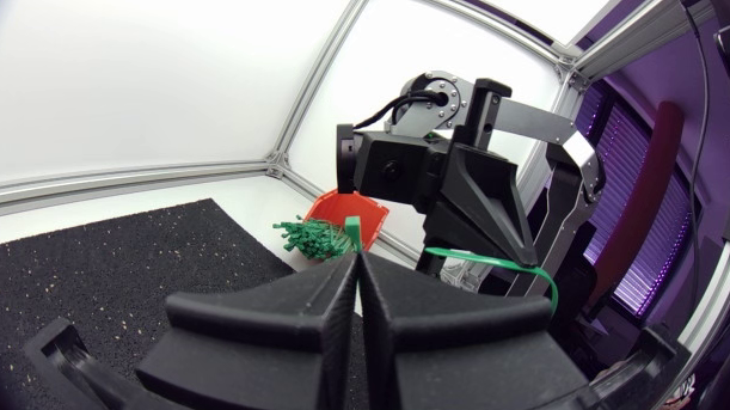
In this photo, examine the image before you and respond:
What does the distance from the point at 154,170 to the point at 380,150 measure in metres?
0.523

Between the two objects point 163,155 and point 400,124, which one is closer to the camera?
point 400,124

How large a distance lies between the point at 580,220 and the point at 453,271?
0.513 m

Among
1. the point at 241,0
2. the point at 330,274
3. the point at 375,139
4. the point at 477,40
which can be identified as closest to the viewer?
the point at 330,274

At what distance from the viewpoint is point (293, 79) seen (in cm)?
74.8

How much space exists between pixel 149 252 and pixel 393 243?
2.093 ft

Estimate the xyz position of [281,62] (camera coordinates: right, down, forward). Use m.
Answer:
(-0.234, -0.395, 0.656)

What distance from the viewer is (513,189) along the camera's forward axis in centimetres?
15.1

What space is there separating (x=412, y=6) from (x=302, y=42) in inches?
14.58

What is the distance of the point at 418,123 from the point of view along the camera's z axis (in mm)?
228

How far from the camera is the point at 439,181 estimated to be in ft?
0.593

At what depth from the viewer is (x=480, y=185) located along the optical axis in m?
0.160

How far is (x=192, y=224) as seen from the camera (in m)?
0.427

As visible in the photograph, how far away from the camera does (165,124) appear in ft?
1.448

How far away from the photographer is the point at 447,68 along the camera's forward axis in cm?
69.6

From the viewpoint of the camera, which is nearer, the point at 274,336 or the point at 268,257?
the point at 274,336

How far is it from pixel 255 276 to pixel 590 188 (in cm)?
51.5

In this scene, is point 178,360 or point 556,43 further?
point 556,43

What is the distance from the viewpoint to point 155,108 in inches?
15.53

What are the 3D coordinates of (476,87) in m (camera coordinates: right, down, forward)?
(0.076, -0.078, 0.161)

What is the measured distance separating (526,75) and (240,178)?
89.7 cm

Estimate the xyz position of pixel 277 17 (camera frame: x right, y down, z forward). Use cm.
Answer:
(-21.7, -46.6, 53.3)

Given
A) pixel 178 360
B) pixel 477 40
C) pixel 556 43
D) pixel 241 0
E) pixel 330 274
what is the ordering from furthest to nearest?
pixel 477 40 → pixel 556 43 → pixel 241 0 → pixel 330 274 → pixel 178 360
